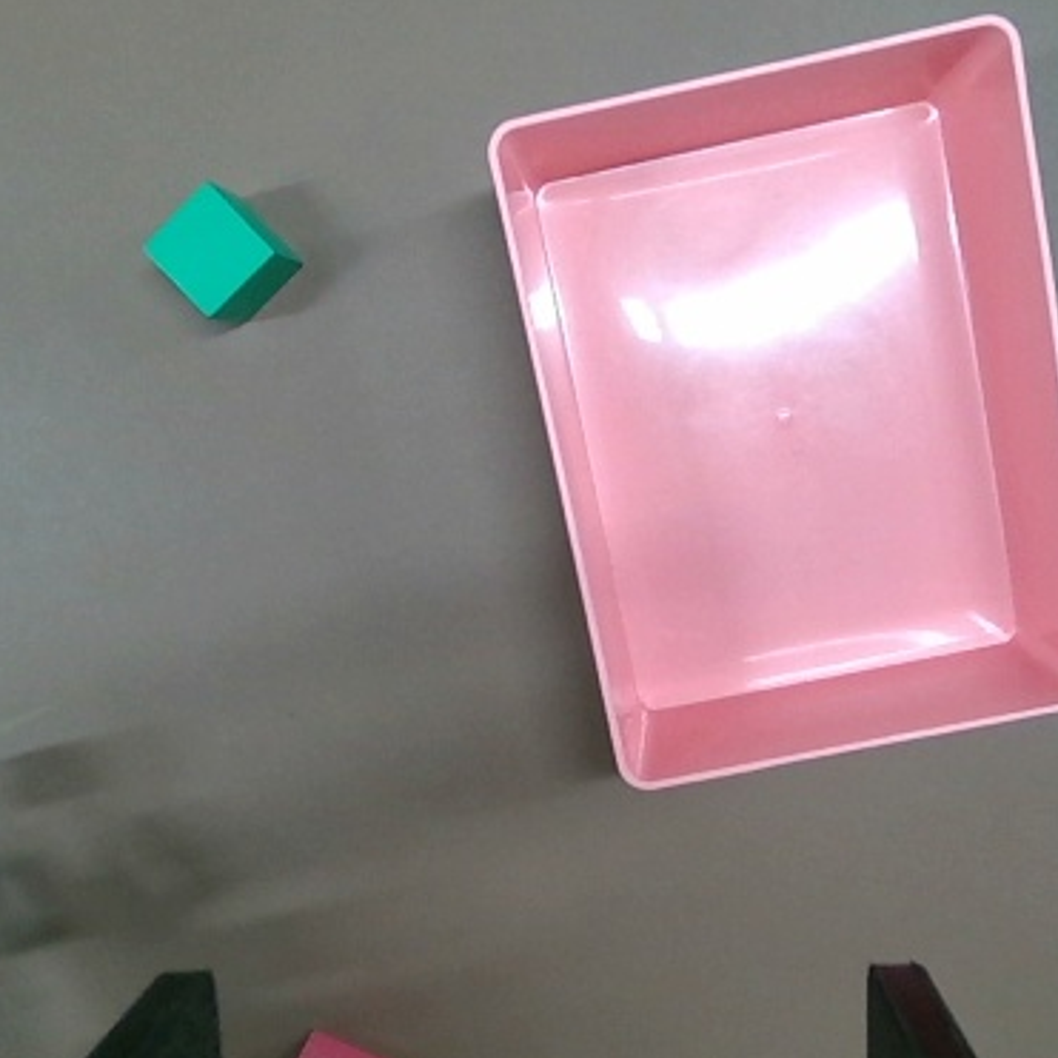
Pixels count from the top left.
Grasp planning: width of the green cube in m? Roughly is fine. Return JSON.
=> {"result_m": 0.06}
